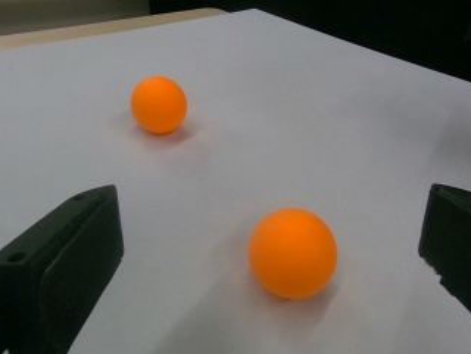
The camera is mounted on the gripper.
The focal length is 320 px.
Let me know the depth of the orange ball @ (x=292, y=251). -> 0.130 metres.
Edge to edge, how wide is the orange ball @ (x=292, y=251)? -> 0.038 metres.
